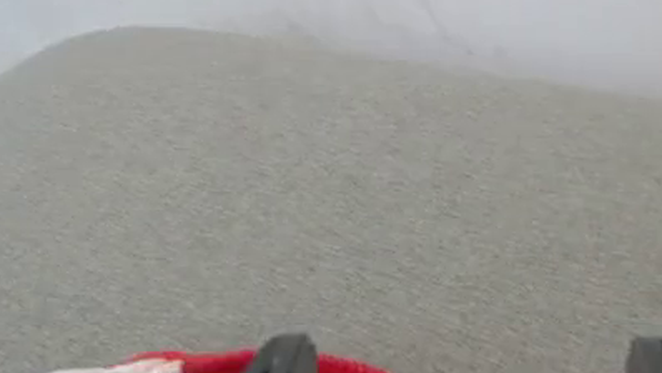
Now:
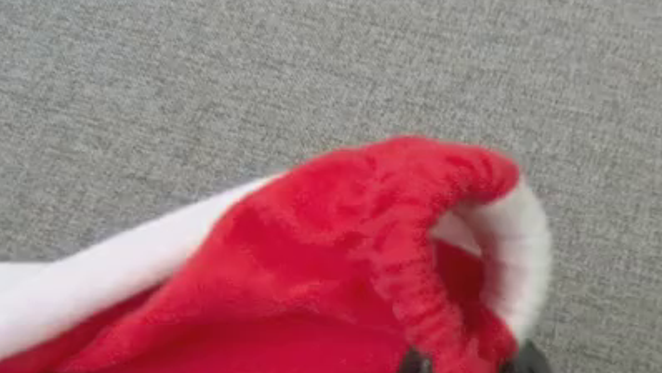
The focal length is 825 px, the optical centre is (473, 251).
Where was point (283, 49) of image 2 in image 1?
out of view
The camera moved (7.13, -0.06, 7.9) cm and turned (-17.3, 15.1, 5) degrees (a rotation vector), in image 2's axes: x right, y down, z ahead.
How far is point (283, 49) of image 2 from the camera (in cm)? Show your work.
Same point in image 1: out of view, so can't triangulate
Depth ≈ 21.4 cm
